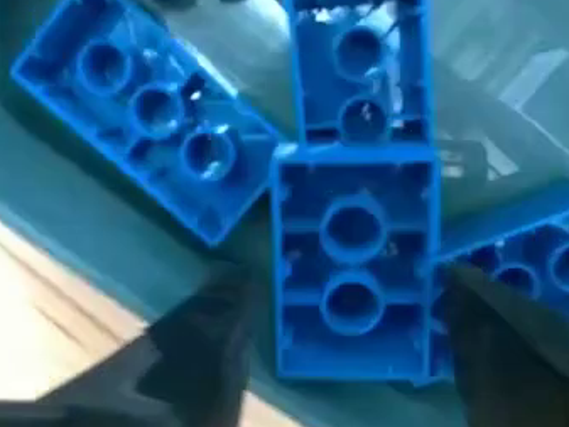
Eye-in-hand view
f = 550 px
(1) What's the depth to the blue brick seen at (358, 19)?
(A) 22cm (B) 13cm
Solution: B
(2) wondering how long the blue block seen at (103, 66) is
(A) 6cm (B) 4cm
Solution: A
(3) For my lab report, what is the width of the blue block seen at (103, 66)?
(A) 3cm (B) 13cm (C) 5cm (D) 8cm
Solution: A
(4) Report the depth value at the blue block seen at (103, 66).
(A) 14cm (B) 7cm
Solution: A
